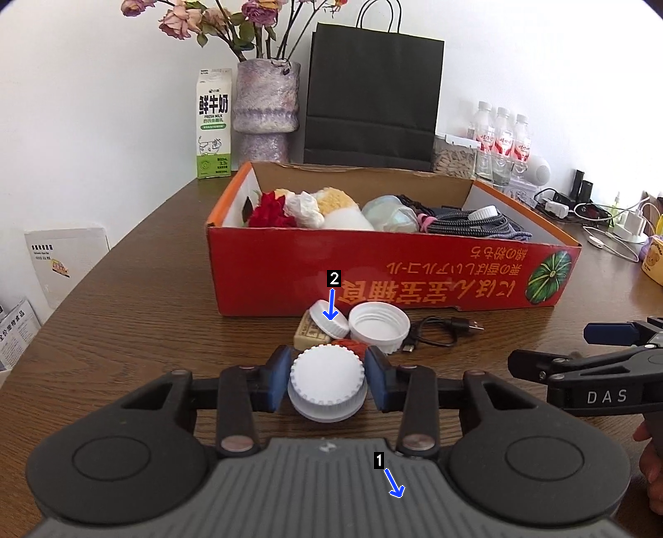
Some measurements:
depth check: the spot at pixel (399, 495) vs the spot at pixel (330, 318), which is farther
The spot at pixel (330, 318)
